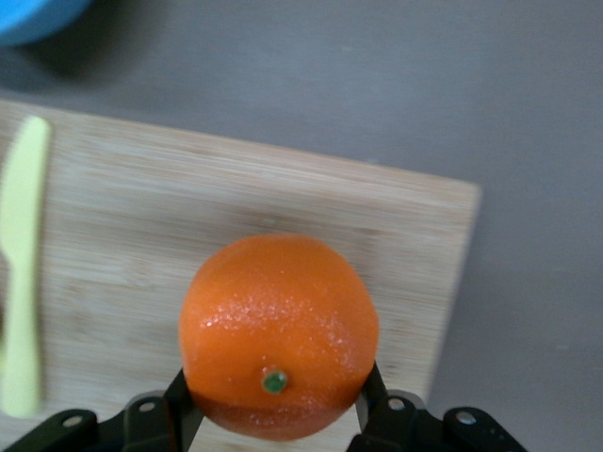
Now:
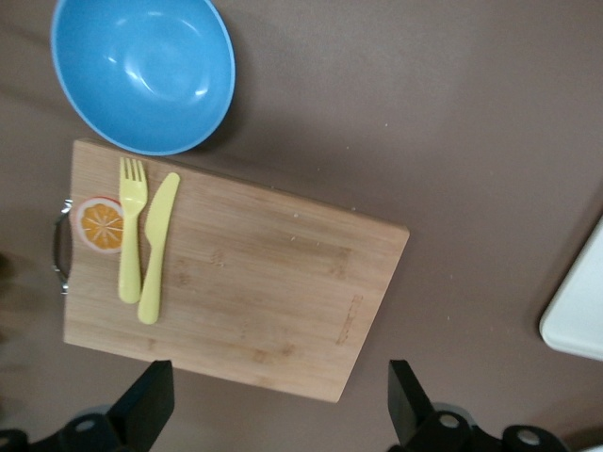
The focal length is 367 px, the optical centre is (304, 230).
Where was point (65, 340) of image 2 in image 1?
out of view
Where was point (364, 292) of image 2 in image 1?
[411, 311]
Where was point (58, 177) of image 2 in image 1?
out of view
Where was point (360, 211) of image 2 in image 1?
[384, 162]
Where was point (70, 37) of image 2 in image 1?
out of view
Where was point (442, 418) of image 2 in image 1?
on the gripper
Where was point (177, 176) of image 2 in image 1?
[43, 124]
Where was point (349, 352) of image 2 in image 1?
hidden
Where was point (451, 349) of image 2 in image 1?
[575, 404]
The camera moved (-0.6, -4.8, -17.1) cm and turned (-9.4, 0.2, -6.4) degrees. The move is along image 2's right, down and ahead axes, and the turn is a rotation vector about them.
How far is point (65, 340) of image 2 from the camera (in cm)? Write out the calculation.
Same point in image 1: out of view, so can't triangulate
Estimated depth ~ 41.3 cm
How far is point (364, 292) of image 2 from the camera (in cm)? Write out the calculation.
Same point in image 1: (411, 311)
Lens distortion: small
Without the rotation = (411, 311) rotated by (9.4, -0.2, 6.4) degrees = (401, 261)
Parallax in x = 401 - 364 = 37 px
Pixels from centre = 401 - 304 = 97 px
Depth = (focal length * move right - pixels from centre * move ahead) / parallax = (367 * (-0.6) - 97 * (-17.1)) / 37 = (-220.2 - (-1658.7)) / 37 = 1438.5 / 37 = 38.9 cm
